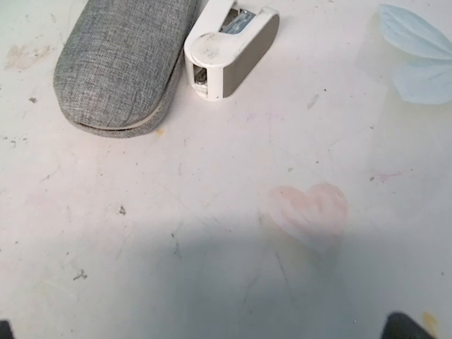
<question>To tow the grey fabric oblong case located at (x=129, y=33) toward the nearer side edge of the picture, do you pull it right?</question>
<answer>No.</answer>
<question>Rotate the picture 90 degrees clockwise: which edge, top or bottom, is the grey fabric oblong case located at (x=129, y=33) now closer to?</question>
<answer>Top.</answer>
